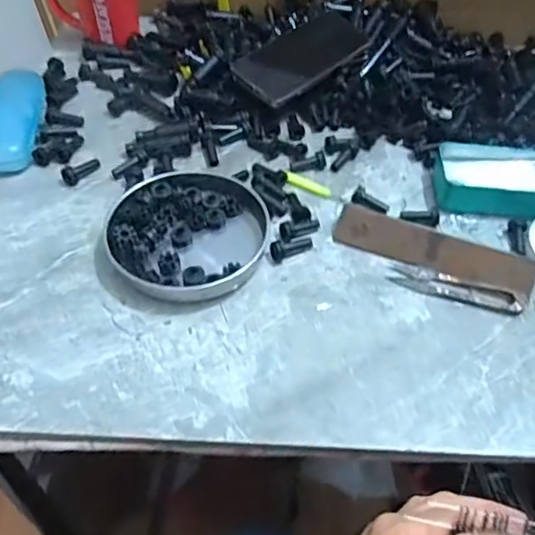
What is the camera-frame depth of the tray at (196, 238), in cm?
50.4
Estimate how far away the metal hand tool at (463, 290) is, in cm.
49.5
